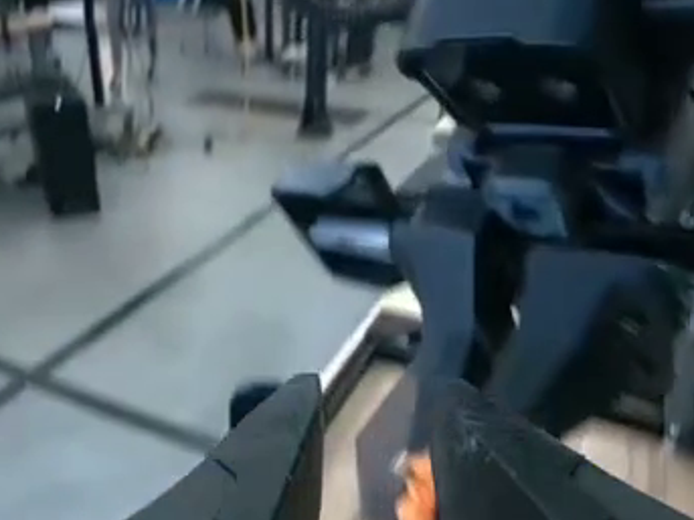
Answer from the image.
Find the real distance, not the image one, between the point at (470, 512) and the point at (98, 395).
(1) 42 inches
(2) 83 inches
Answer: (2) 83 inches
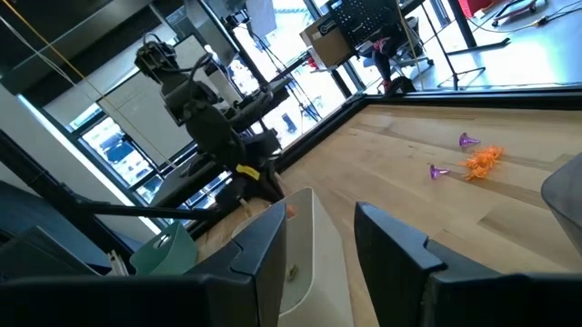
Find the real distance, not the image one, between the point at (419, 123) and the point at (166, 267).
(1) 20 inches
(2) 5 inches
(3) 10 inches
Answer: (1) 20 inches
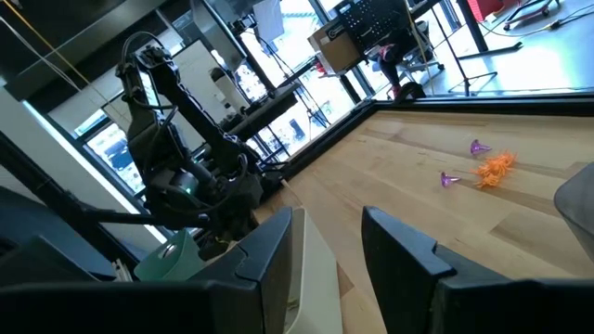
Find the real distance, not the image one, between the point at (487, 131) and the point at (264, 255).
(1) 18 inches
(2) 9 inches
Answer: (1) 18 inches
